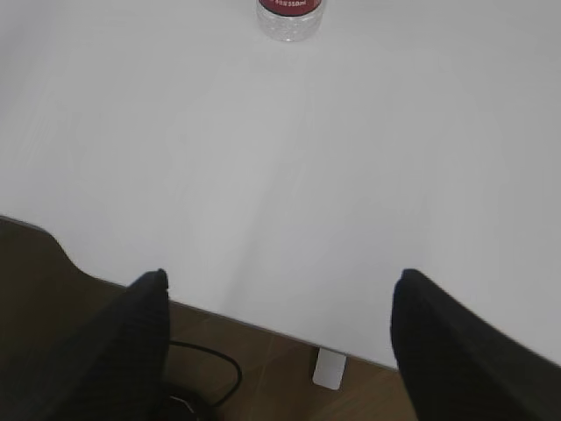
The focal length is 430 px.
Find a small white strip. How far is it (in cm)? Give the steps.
Position in the image: (330, 367)
Edges: (314, 365), (342, 372)
Size in pixels = √((342 − 314)² + (372 − 365)²) = 29 px
Actual size ≈ 6.8 cm
Distance from the camera = focal length × actual size / size in pixels = 430 × 6.8 / 29 = 100.8 cm
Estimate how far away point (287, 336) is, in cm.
31.4
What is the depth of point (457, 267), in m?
0.33
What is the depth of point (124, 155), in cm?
36.4
